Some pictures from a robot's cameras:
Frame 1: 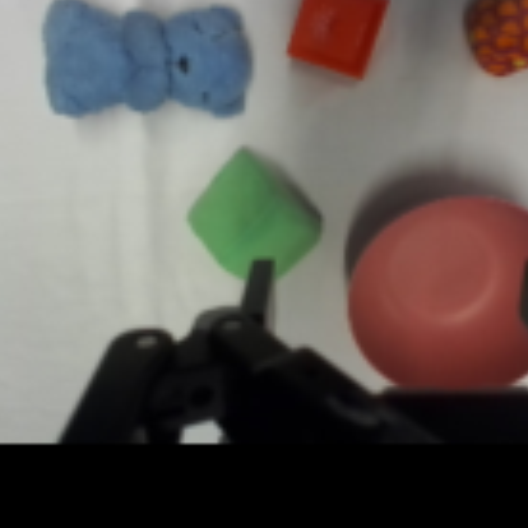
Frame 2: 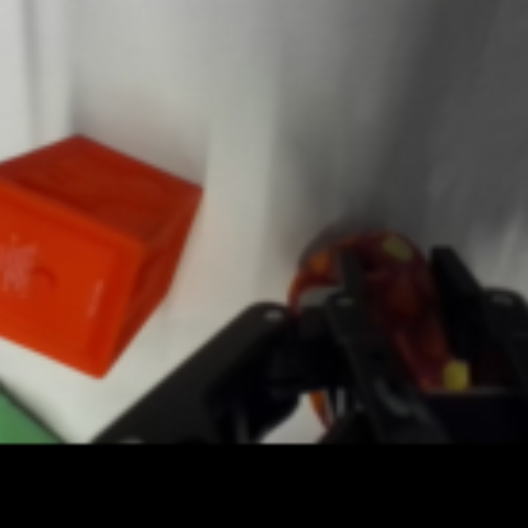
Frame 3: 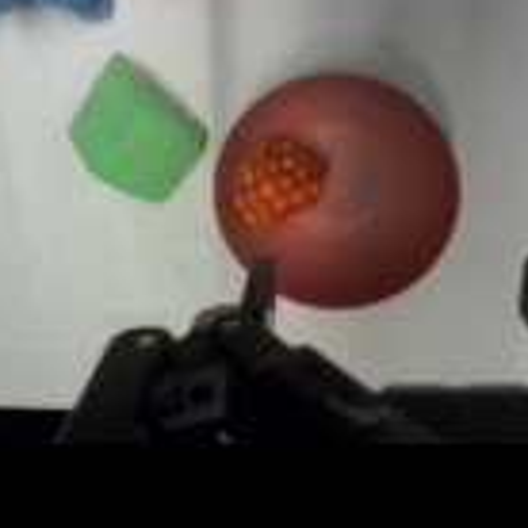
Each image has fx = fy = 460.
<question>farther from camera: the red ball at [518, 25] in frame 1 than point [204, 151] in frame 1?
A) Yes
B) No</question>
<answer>B</answer>
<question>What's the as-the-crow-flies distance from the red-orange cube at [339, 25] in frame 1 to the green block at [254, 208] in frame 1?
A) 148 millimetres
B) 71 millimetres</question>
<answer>A</answer>
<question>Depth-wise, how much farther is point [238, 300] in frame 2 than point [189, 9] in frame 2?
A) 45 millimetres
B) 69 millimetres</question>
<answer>A</answer>
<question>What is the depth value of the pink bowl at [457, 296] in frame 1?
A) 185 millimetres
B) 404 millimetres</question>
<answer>B</answer>
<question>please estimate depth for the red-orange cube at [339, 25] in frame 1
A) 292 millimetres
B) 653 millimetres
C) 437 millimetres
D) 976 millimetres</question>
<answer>A</answer>
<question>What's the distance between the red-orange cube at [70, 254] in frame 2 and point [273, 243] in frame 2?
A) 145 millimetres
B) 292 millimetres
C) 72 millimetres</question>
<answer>C</answer>
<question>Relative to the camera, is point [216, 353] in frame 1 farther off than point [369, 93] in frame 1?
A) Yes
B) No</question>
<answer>B</answer>
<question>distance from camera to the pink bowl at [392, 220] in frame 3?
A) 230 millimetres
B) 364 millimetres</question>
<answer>B</answer>
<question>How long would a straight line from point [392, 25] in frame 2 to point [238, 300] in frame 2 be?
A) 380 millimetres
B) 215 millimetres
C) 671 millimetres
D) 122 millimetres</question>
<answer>D</answer>
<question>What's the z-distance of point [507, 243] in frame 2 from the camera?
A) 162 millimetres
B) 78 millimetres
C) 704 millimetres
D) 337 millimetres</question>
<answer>A</answer>
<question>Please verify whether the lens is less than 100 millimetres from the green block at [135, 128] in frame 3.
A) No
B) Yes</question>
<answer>A</answer>
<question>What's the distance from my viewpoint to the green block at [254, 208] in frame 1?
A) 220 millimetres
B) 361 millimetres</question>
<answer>B</answer>
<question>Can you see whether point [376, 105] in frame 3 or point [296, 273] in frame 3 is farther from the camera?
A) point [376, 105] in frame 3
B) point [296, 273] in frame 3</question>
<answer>B</answer>
